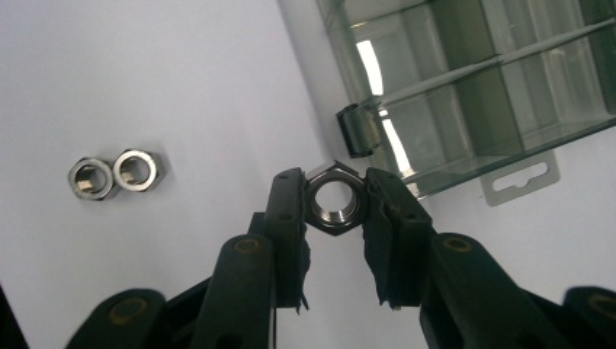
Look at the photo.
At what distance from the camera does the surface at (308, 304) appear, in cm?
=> About 18.5 cm.
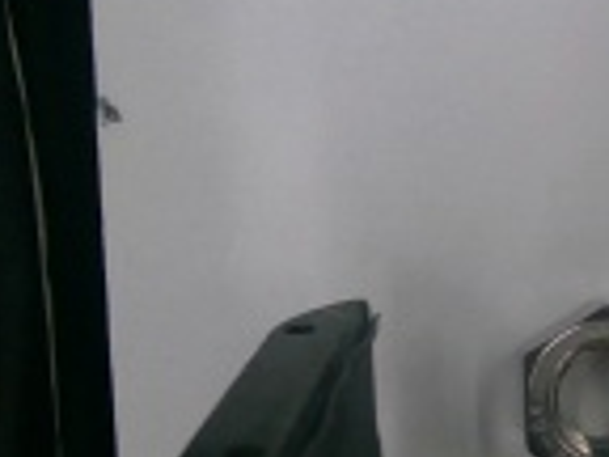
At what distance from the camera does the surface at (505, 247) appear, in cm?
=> About 12.0 cm.
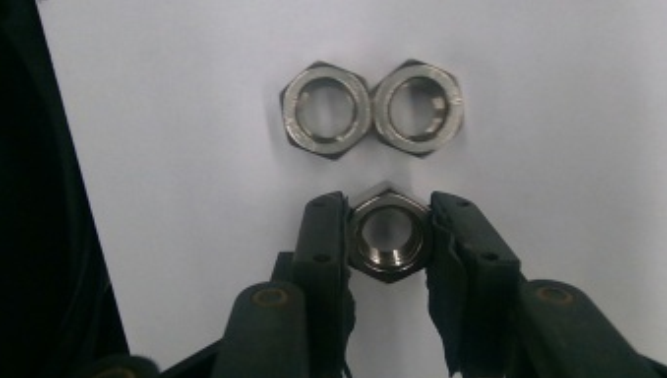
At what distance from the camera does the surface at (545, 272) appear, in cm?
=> About 11.8 cm.
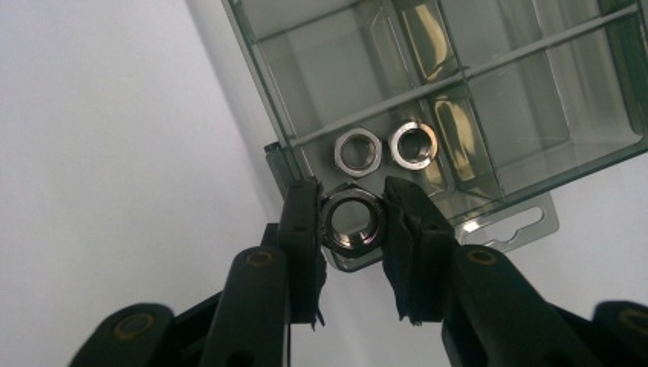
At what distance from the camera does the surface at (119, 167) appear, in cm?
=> About 14.7 cm.
